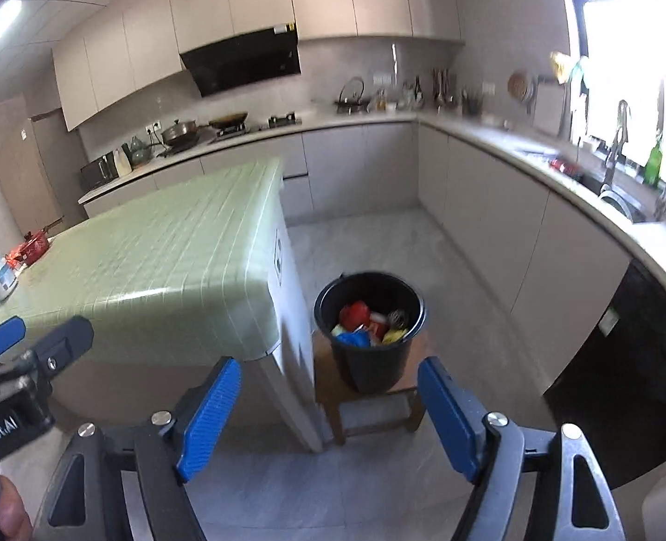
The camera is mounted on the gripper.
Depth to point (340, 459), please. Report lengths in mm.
Depth: 916 millimeters.
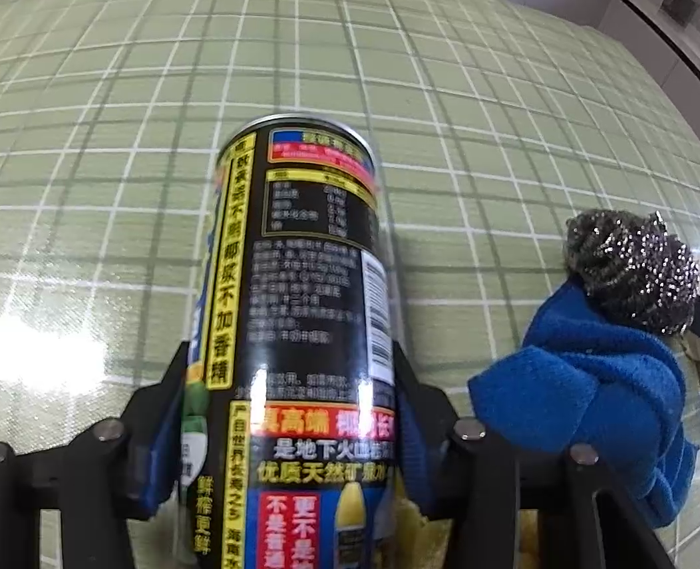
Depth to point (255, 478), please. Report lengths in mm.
Depth: 70 millimeters.
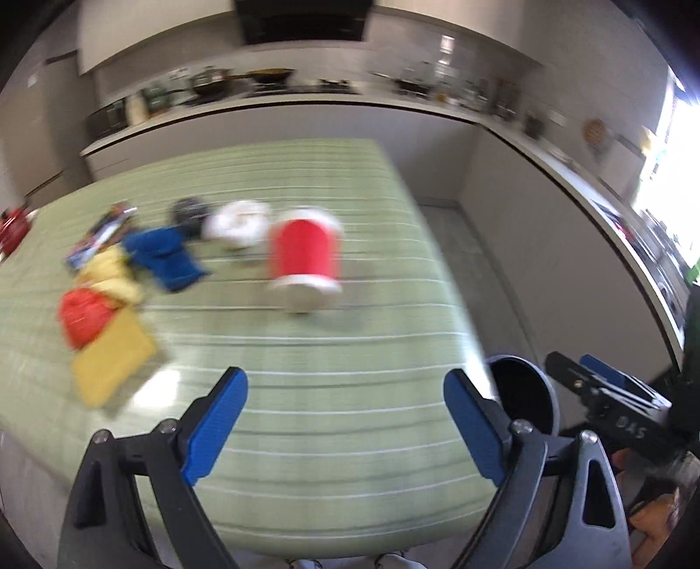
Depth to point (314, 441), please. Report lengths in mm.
Depth: 183 millimeters.
